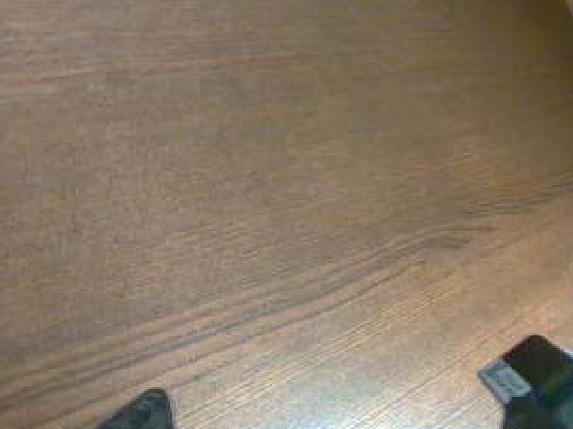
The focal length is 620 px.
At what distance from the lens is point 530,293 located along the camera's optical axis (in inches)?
20.11

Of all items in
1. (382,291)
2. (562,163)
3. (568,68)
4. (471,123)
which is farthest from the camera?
(568,68)

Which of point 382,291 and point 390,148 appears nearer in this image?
point 382,291

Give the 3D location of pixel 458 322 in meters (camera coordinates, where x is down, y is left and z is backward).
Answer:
(0.081, -0.130, -0.451)

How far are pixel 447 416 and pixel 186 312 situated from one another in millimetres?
199

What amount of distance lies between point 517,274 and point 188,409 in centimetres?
31.3

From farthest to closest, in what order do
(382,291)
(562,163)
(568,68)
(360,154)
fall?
(568,68)
(562,163)
(360,154)
(382,291)

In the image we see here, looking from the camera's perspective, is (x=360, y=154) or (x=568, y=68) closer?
(x=360, y=154)

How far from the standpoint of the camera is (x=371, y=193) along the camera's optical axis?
44.8 centimetres

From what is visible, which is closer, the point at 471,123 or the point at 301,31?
the point at 301,31

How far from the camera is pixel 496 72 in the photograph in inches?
23.86

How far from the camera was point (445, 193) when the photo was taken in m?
0.49

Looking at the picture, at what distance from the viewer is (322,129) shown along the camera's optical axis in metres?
0.45

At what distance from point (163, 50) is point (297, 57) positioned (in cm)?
10.7

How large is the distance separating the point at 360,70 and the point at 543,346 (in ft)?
1.17

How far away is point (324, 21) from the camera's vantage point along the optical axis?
0.49 meters

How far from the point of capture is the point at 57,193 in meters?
0.33

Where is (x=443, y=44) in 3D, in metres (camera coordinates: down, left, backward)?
(-0.162, -0.150, -0.571)

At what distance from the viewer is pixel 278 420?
0.35 m

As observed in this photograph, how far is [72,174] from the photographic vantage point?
33.5 cm

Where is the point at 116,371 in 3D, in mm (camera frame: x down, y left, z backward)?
(77, 82, -311)

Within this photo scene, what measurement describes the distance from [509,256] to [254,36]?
278 millimetres

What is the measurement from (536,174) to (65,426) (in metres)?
0.47
